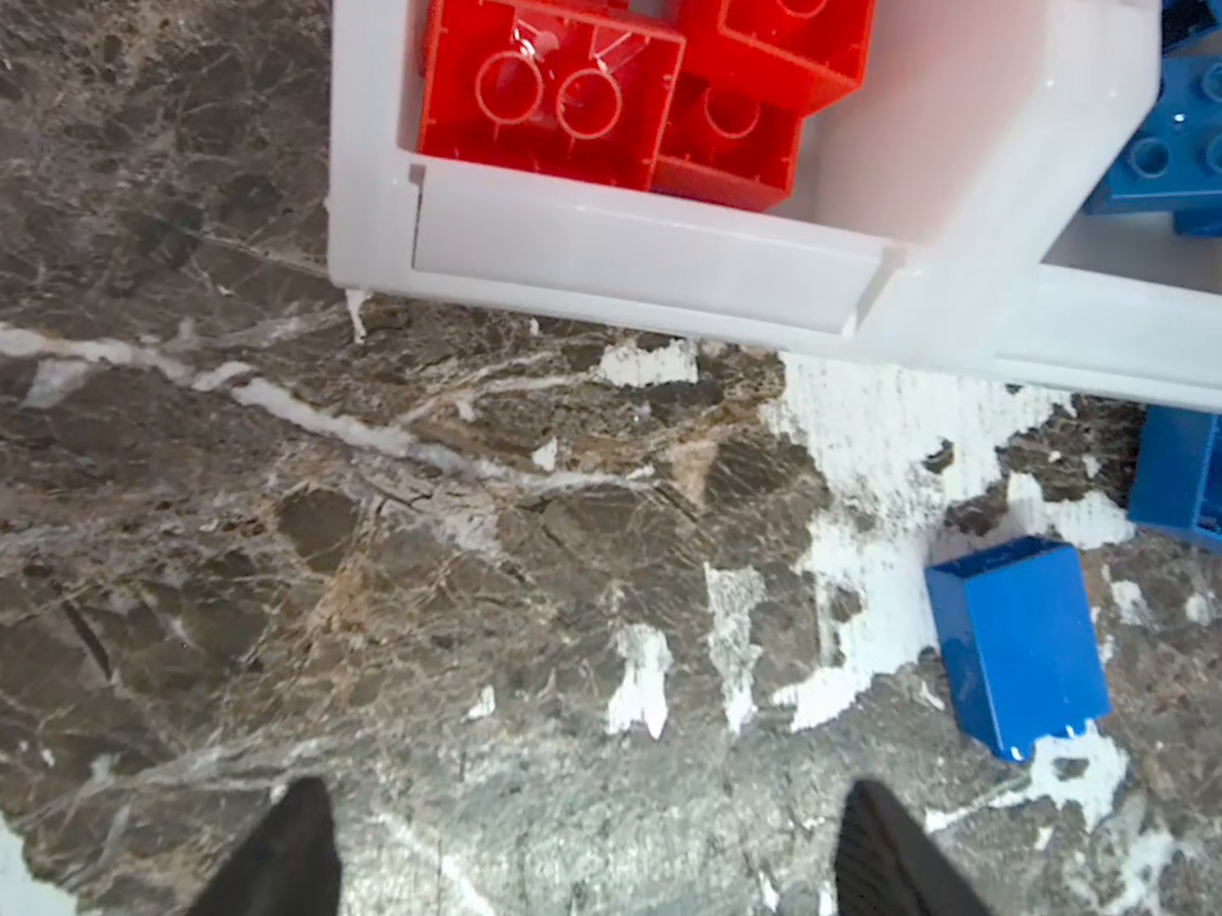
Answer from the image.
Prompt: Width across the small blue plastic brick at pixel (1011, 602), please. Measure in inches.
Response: roughly 1.4 inches

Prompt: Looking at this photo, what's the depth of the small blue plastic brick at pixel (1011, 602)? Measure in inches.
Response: roughly 7.9 inches

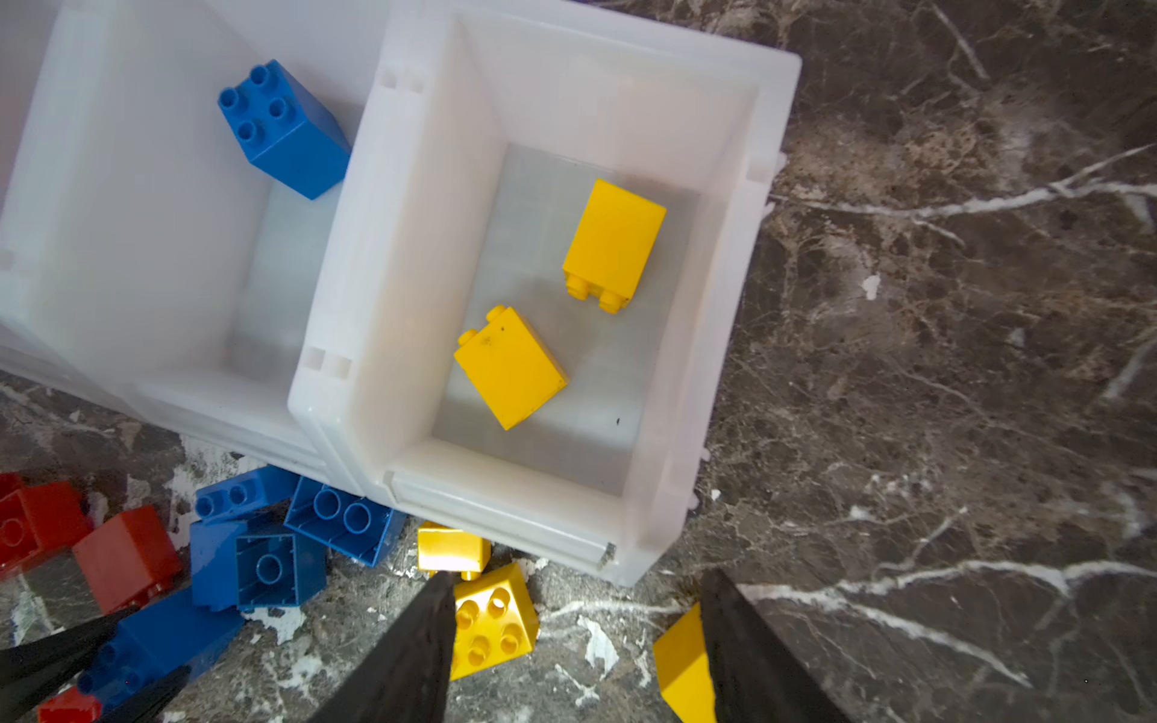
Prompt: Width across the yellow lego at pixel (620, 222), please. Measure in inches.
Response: roughly 1.2 inches

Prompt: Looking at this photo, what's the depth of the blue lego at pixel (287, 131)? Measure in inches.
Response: roughly 6.9 inches

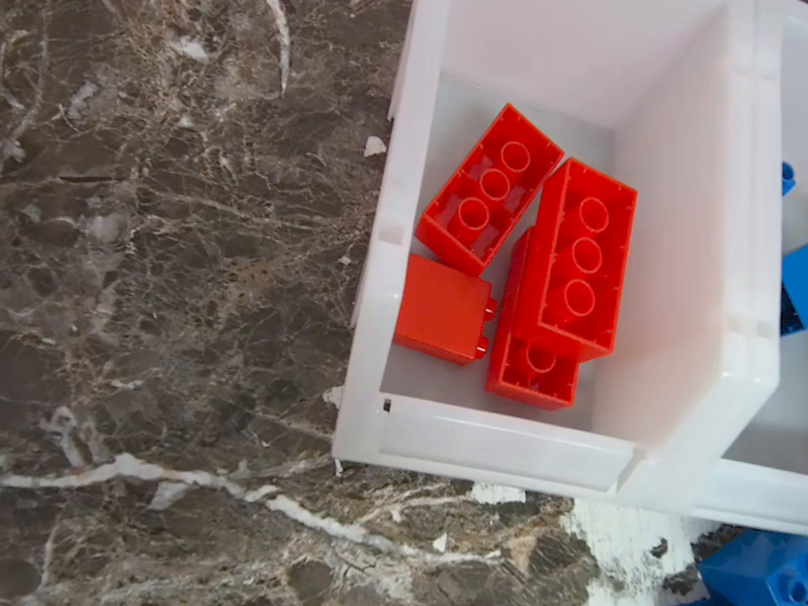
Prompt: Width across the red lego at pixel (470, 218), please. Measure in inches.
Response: roughly 1.3 inches

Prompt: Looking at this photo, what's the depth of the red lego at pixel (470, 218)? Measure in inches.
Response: roughly 8.7 inches

